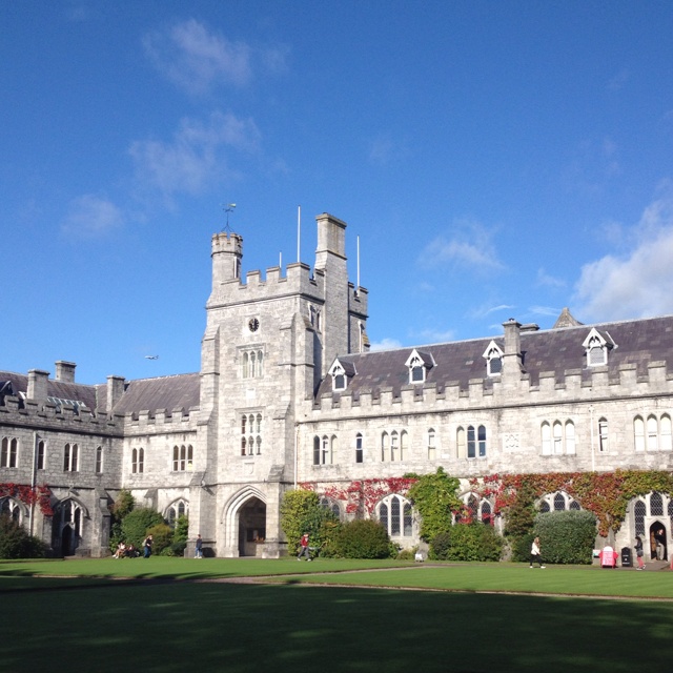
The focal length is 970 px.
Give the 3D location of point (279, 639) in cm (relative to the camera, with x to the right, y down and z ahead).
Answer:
(-79, 418, 1333)

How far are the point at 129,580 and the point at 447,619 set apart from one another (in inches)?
560

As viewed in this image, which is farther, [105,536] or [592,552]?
[105,536]

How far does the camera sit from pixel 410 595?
68.3 ft

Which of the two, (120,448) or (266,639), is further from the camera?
(120,448)

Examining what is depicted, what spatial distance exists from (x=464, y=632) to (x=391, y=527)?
1228 inches

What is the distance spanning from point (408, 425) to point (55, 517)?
1934 cm

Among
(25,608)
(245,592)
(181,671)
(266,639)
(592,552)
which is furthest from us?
(592,552)

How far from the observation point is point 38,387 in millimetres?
51594

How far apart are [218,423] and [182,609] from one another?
33.0 metres

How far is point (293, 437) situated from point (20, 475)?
13.8 m

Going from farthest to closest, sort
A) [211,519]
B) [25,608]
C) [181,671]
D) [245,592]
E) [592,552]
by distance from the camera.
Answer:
[211,519] > [592,552] > [245,592] > [25,608] > [181,671]

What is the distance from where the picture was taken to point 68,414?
51344mm

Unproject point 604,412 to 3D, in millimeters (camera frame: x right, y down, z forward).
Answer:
(11030, 3142, 39875)

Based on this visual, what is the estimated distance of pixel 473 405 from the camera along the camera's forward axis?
4312 cm

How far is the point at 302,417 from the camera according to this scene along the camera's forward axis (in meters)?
48.1

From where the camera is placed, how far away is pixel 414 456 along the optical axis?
4466cm

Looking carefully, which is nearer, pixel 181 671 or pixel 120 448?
pixel 181 671

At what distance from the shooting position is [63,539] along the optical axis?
5056cm

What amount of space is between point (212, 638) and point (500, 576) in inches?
592

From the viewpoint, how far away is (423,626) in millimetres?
14852

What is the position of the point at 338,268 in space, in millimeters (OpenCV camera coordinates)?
(86, -3678, 52469)

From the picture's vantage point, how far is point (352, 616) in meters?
16.2
